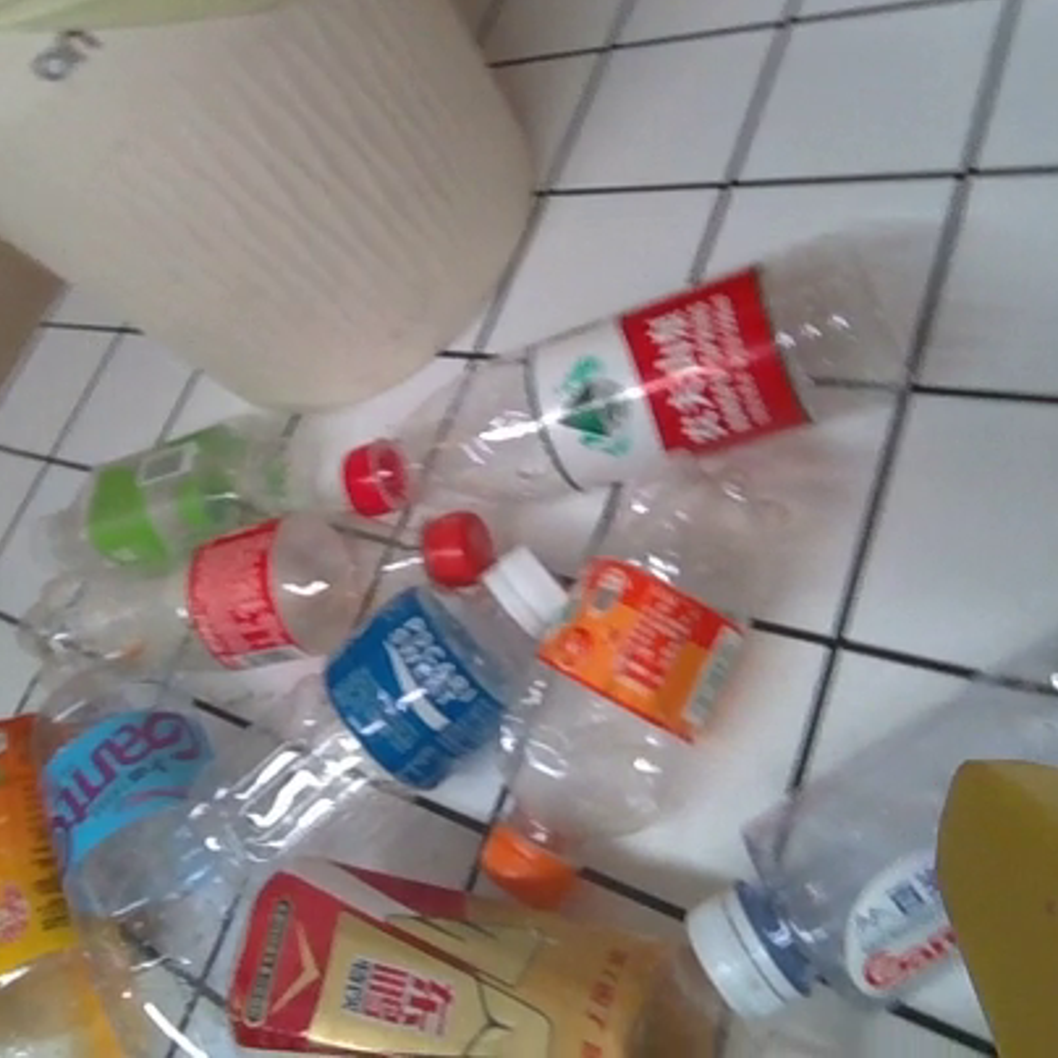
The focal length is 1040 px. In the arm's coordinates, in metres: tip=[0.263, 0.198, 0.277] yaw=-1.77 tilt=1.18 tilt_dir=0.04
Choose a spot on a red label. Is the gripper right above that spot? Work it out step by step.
Red label: at (703, 344)
Going straight down, the gripper lands: below the image
Gap right in the image ≈ -0.005 m
Gap up in the image ≈ 0.215 m
Image right, in the arm's axes = (cos(yaw), sin(yaw)) = (cos(-1.77), sin(-1.77)) = (-0.198, -0.980)
Image up, in the arm's axes = (-sin(yaw), cos(yaw)) = (0.980, -0.198)
Move = gap right × image right + gap up × image up = -0.005 × (-0.198, -0.980) + 0.215 × (0.980, -0.198) = (0.212, -0.038) m
Goal = tip + move = (0.263, 0.198) + (0.212, -0.038) = (0.475, 0.160) m
Length of the move = √(0.212² + (-0.038)²) = 0.215 m
Lined up (within 0.02 m)? 0.215 ≥ 0.02, so no
